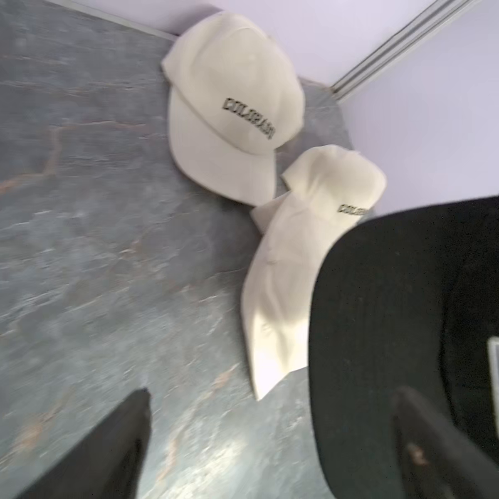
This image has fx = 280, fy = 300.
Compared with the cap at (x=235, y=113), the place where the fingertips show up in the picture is lower.
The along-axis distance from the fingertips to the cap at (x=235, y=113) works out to 33 cm.
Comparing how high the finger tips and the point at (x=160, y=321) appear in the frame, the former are lower.
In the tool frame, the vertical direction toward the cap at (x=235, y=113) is up.
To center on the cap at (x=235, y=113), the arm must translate left.
